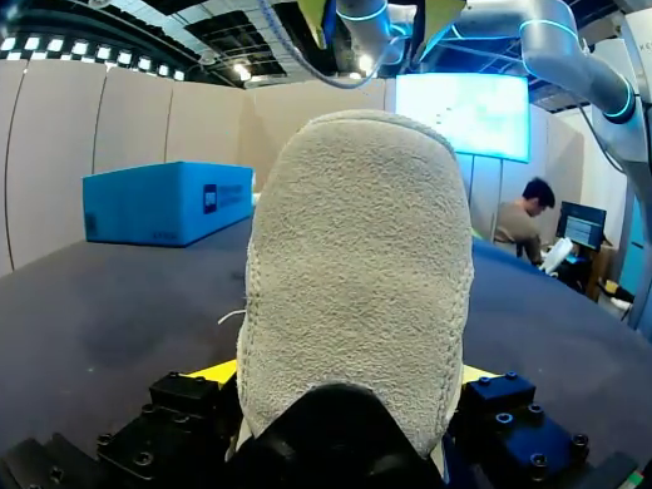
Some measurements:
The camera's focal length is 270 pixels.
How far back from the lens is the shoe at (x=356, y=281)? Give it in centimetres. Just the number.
7.8
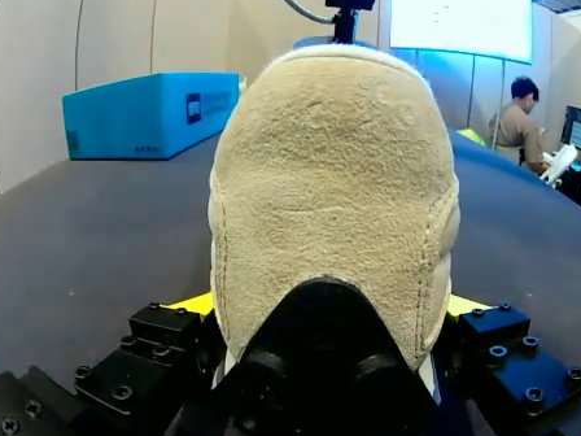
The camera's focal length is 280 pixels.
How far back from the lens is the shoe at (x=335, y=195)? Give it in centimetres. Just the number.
7.5
